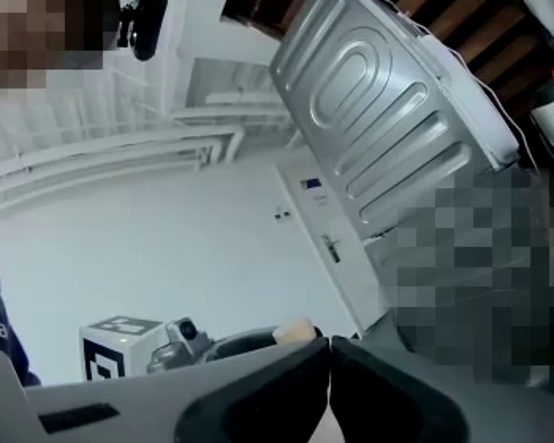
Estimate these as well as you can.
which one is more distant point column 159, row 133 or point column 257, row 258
point column 257, row 258
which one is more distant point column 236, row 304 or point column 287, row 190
point column 287, row 190
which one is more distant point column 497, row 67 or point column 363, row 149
point column 497, row 67
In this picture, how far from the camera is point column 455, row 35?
about 1.01 m
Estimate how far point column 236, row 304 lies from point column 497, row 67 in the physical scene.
about 2.74 m
